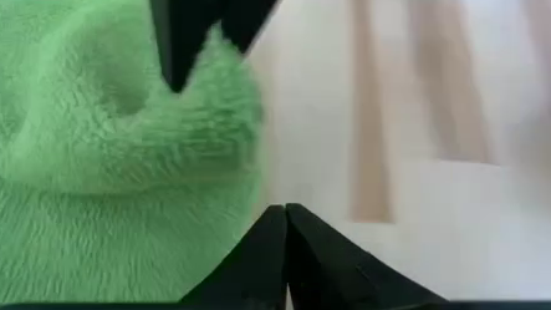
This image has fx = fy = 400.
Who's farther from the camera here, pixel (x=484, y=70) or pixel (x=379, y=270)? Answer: Pixel (x=484, y=70)
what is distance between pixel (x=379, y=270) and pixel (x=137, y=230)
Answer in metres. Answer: 0.085 m
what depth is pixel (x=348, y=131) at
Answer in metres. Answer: 0.158 m
